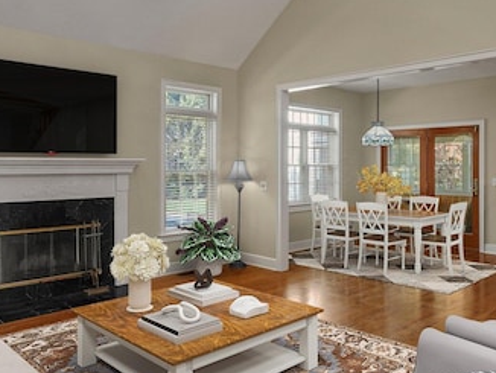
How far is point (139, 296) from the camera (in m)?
3.074
